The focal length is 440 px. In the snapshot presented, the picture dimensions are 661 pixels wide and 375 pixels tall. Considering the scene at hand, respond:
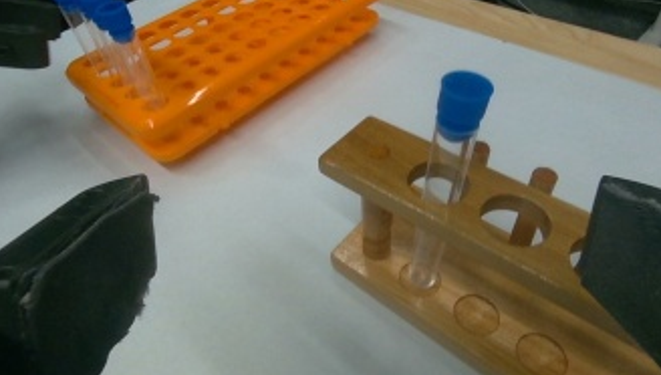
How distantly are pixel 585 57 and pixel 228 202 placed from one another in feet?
1.102

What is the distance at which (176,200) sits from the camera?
0.286 metres

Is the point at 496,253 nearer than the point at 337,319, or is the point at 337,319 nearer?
the point at 496,253

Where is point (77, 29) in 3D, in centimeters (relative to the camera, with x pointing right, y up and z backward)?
(-16.8, 10.5, -28.2)

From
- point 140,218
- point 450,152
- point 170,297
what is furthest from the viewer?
point 170,297

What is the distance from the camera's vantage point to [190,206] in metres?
0.282

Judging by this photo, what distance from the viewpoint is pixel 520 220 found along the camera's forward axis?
0.200 metres

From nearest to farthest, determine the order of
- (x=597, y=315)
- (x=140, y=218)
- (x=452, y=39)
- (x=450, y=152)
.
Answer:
(x=140, y=218) < (x=597, y=315) < (x=450, y=152) < (x=452, y=39)

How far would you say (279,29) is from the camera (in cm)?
33.8

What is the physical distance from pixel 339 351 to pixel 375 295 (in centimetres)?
3.2

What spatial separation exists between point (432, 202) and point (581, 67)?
268mm

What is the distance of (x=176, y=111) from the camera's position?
0.910 feet

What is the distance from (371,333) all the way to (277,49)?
208 mm

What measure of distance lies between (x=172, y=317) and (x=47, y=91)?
286mm

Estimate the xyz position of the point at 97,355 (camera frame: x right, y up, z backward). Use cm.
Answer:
(-3.6, -2.6, -6.8)

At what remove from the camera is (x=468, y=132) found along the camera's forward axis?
14.2 cm

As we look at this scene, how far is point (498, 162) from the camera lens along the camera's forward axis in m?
0.284

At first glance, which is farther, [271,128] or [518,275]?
[271,128]

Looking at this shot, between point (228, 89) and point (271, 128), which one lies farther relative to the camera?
point (271, 128)

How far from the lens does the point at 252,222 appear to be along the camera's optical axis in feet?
0.881

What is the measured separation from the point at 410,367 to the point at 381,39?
295 millimetres

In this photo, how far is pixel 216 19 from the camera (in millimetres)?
354

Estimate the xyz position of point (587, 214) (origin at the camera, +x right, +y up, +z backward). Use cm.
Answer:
(8.6, -0.9, -14.8)
